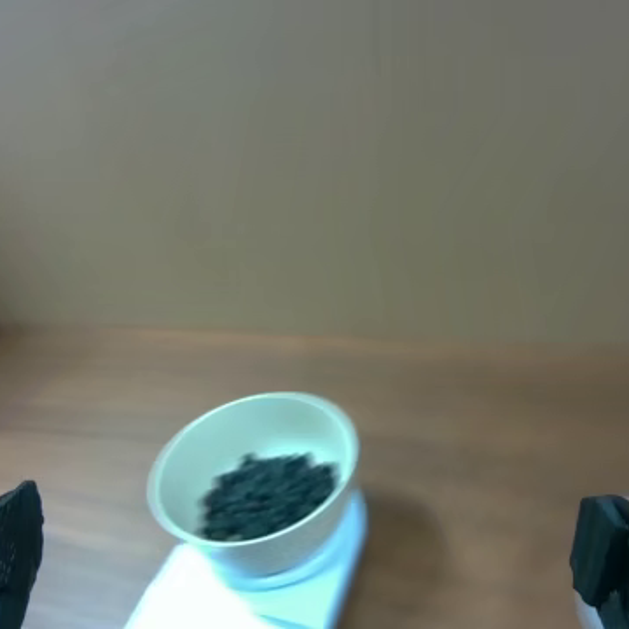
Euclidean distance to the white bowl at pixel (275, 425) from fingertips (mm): 447
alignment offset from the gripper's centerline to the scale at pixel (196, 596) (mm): left by 98, then down by 323
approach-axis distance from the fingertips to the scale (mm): 244
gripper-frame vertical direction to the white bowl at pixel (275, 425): down
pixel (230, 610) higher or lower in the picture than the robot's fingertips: lower
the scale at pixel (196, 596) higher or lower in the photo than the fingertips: lower
